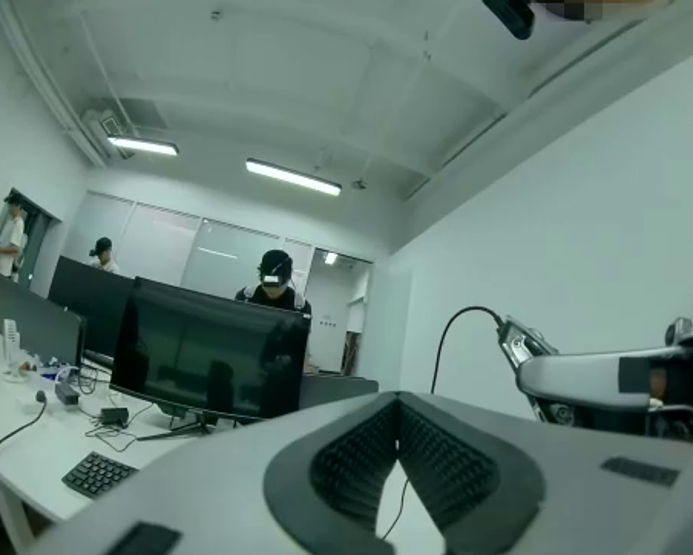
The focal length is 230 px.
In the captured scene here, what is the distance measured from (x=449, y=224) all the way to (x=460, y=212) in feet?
0.56

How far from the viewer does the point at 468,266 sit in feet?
5.52

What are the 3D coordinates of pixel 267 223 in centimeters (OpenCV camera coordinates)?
(-112.2, -75.8, 324.8)

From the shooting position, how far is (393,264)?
319.3 centimetres

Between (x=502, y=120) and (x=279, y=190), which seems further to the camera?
(x=279, y=190)

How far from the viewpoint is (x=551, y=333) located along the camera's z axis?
0.90m

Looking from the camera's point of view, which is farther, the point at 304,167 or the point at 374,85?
the point at 304,167

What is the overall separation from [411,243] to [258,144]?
2.69m

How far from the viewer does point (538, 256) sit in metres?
1.06

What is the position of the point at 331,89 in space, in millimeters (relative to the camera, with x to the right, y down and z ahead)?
(-247, -2040, 2165)

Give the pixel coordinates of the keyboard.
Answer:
(101,474)

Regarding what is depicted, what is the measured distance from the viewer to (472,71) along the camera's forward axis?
54.81 inches

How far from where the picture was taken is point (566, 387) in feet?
0.26

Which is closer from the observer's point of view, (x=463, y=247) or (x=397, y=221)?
(x=463, y=247)

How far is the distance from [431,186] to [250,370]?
10.577 ft

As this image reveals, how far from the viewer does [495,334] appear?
1274mm

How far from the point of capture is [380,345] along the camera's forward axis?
298.7cm

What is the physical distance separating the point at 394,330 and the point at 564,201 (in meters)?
2.21
